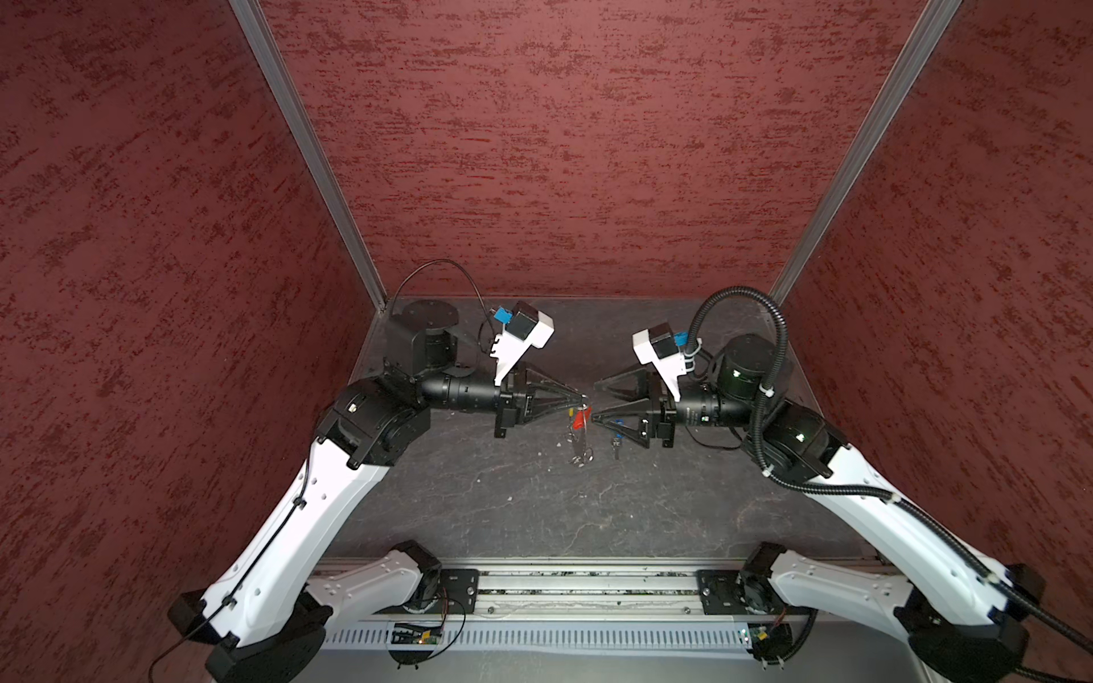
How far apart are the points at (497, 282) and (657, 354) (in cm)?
83.0
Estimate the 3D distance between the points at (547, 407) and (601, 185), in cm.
66.3
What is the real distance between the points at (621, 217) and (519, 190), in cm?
26.5
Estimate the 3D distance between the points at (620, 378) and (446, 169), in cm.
68.6
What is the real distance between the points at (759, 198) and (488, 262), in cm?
72.2
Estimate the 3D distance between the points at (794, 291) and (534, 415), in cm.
102.4
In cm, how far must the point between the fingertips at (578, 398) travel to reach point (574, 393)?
1.2
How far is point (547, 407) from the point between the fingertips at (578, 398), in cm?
4.0
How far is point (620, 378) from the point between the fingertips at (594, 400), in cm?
4.9
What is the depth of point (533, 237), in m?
1.09
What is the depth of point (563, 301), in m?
1.24
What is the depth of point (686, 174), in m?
0.96
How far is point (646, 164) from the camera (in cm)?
94.0
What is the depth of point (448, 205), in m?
1.02
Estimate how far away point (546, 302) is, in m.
1.25
